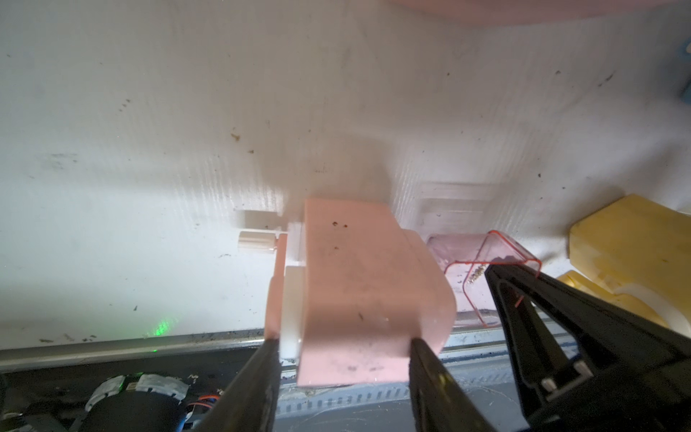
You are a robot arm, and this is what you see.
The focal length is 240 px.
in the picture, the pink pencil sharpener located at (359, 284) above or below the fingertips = above
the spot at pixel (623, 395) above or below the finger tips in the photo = below
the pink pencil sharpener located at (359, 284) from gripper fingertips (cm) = 2.7
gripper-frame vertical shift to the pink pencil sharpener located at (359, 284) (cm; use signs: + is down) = -2.5
